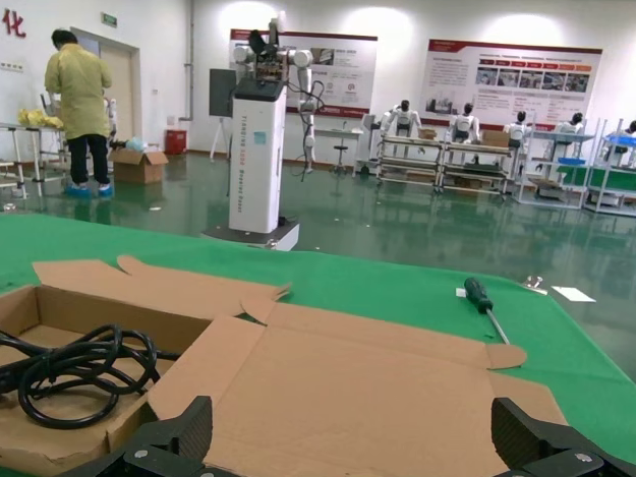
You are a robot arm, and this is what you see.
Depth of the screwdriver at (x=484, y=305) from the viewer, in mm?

618

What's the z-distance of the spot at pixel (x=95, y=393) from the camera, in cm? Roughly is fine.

38

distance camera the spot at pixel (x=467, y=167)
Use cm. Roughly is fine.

604

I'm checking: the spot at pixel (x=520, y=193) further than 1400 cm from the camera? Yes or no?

No

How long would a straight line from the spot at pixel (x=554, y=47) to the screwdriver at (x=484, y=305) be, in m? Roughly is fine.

6.91

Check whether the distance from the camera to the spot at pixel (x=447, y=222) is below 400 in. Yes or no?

Yes

